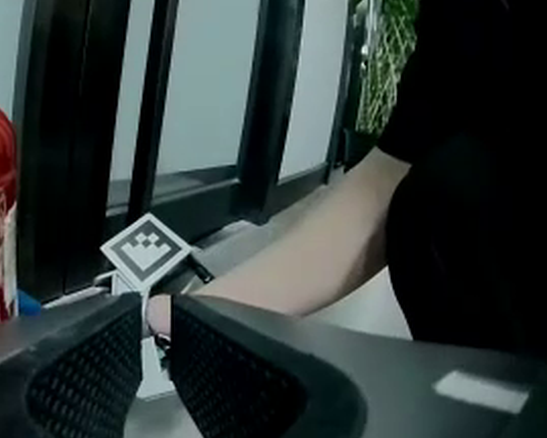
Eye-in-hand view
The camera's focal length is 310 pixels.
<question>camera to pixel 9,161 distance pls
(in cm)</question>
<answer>Around 11.6 cm.</answer>
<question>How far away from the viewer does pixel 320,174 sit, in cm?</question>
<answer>Somewhere near 202.7 cm.</answer>
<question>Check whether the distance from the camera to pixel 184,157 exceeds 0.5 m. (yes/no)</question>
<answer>Yes</answer>
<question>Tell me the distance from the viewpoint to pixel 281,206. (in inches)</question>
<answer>Somewhere near 56.7 in.</answer>
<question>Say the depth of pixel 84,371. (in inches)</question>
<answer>I'd say 2.7 in.</answer>
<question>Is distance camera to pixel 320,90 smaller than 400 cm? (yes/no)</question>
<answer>Yes</answer>
